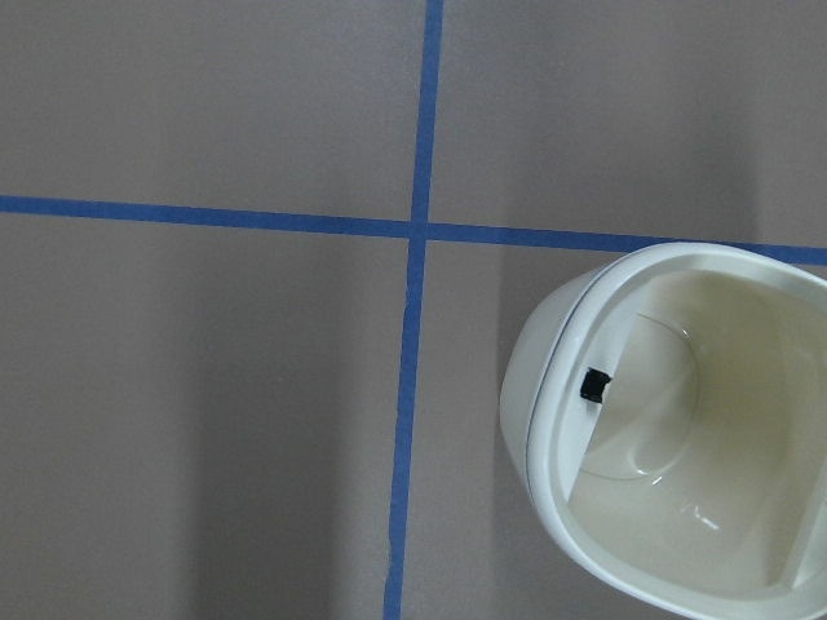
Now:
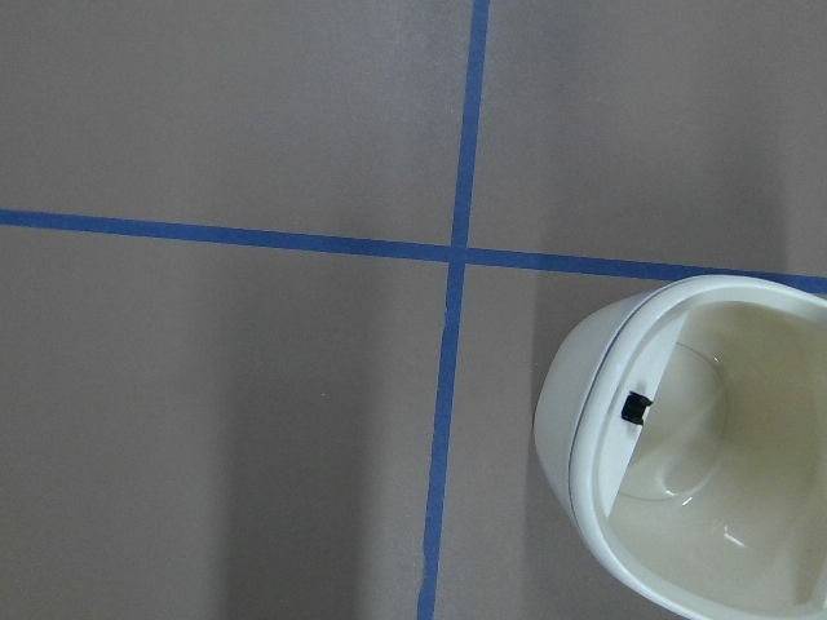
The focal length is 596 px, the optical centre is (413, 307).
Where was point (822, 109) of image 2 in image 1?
[794, 71]
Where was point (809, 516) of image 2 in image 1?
[780, 492]
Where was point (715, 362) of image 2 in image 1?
[684, 335]
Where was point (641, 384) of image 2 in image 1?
[601, 359]
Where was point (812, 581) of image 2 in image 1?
[782, 561]
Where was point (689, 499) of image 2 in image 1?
[659, 478]
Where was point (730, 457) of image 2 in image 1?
[702, 434]
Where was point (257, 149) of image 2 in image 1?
[204, 122]
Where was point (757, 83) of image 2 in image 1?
[727, 45]
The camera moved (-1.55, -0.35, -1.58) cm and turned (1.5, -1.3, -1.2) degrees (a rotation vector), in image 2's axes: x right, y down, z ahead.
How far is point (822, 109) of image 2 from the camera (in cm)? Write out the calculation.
In image 1: (794, 71)
Lens distortion: small
Without the rotation = (794, 71) rotated by (-1.5, 1.3, 1.2) degrees = (814, 94)
Shift in y = 94 - 109 = -15 px
Pixels from centre = 94 - 307 = -213 px
Depth = (focal length · move down - pixels from centre · move ahead) / shift = (596 · (-0.35) - (-213) · (-1.58)) / (-15) = (-208.6 - 336.54) / (-15) = -545.14 / (-15) = 36.3 cm
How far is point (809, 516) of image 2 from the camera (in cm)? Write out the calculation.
In image 1: (780, 492)
Lens distortion: small
Without the rotation = (780, 492) rotated by (-1.5, 1.3, 1.2) degrees = (798, 520)
Shift in x = 798 - 809 = -11 px
Pixels from centre = 798 - 413 = 385 px
Depth = (focal length · move right - pixels from centre · move ahead) / shift = (596 · (-1.55) - 385 · (-1.58)) / (-11) = (-923.8 - (-608.3)) / (-11) = -315.5 / (-11) = 28.7 cm
